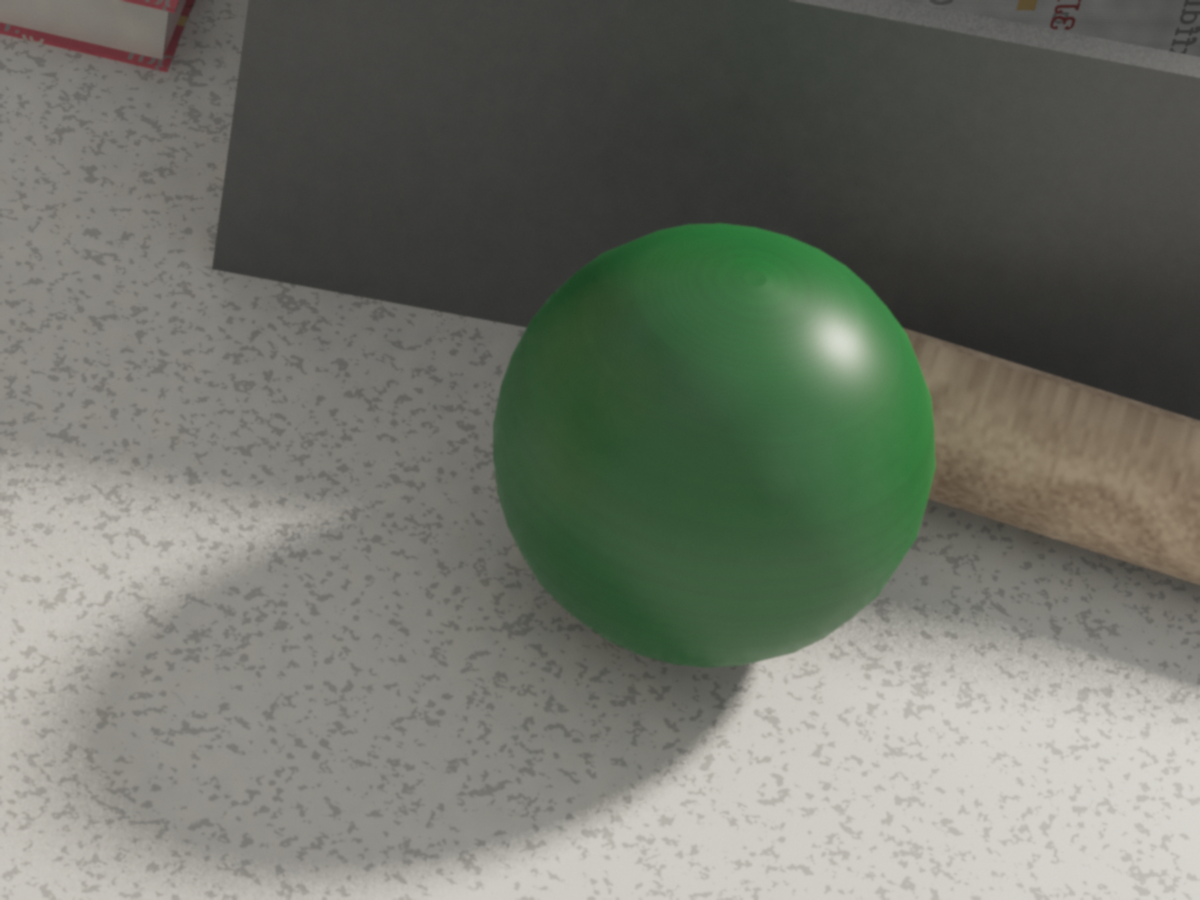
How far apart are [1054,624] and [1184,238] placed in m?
0.065

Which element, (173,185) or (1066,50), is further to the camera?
(173,185)

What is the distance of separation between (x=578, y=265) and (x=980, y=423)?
7.3cm

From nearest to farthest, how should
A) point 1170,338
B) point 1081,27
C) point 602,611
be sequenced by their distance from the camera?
point 602,611, point 1170,338, point 1081,27

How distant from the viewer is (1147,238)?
71.1cm

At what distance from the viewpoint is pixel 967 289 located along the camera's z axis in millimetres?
721

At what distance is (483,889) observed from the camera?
64.3 cm

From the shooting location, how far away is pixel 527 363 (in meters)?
0.657

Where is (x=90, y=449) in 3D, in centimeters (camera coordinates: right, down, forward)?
(-8.0, 0.0, 69.7)

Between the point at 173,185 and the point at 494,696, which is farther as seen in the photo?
the point at 173,185

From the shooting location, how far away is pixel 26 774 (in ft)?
2.116

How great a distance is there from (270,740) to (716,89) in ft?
0.416

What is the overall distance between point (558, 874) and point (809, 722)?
0.053 metres

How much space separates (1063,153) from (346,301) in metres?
0.121

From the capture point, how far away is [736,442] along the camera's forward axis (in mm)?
638

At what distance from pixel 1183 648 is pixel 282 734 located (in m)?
0.147

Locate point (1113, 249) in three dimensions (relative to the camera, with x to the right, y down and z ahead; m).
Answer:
(0.082, -0.032, 0.713)

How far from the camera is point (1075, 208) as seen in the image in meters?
0.708

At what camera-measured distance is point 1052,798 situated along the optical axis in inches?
26.58

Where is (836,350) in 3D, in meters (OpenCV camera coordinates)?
(0.034, -0.014, 0.646)

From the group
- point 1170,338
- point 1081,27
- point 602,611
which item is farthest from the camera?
point 1081,27

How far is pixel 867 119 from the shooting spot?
2.297 feet

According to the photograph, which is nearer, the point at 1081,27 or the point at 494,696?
the point at 494,696
